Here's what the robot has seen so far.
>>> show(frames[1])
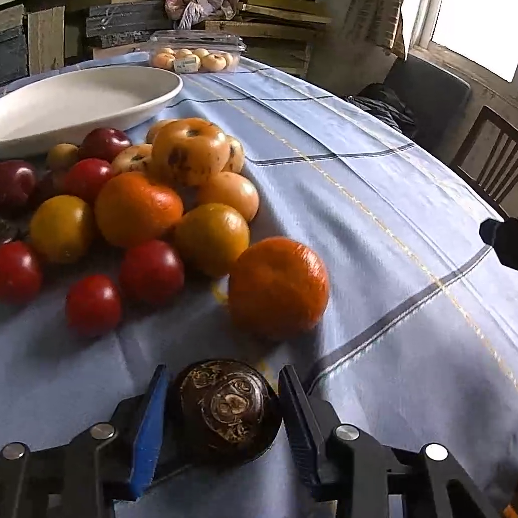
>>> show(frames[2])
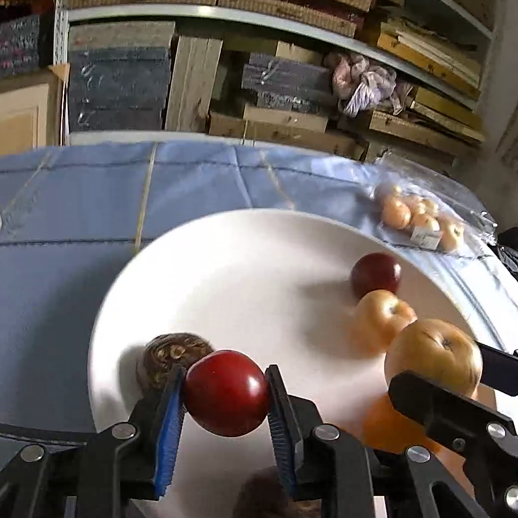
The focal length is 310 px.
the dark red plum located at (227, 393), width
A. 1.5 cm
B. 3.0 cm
B
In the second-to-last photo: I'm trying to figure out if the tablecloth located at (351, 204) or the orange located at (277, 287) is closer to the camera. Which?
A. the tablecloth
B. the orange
B
